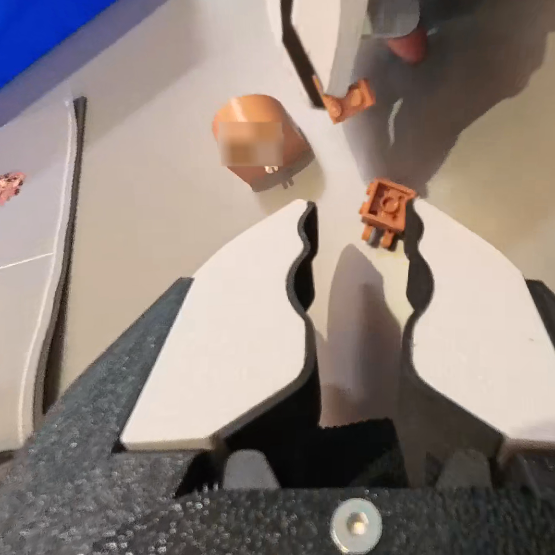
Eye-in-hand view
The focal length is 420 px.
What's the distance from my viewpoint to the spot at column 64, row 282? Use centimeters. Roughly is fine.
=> 23 cm
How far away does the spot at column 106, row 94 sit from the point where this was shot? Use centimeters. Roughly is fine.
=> 26 cm
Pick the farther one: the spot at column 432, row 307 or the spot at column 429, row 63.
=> the spot at column 429, row 63
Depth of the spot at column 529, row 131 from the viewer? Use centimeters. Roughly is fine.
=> 14 cm
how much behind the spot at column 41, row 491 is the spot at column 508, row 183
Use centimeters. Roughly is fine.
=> 7 cm
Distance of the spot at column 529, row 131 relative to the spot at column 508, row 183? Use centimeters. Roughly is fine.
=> 2 cm
